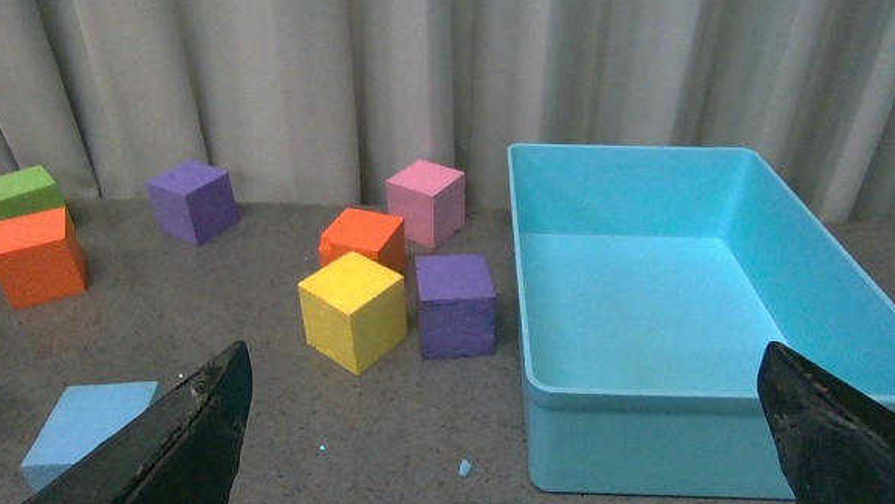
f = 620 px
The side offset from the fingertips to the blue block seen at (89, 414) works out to 22 centimeters to the left.
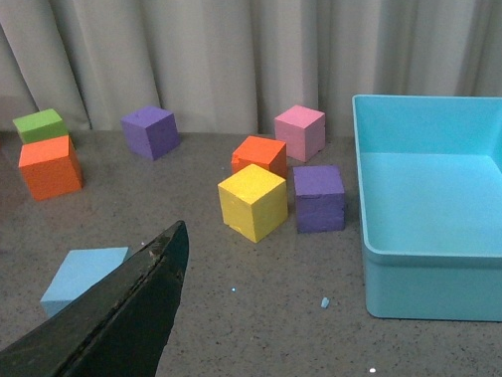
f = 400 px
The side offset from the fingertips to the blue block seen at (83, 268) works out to 22 centimeters to the left.
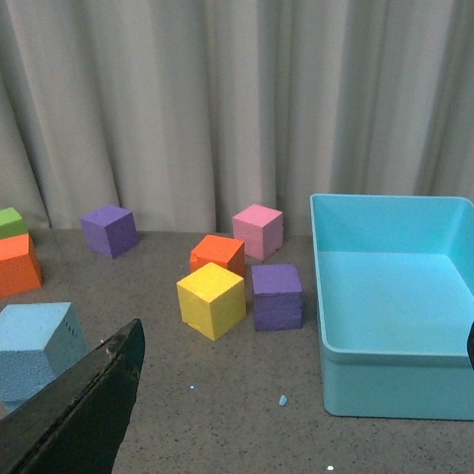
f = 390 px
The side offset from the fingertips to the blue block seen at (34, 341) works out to 20 centimeters to the left.
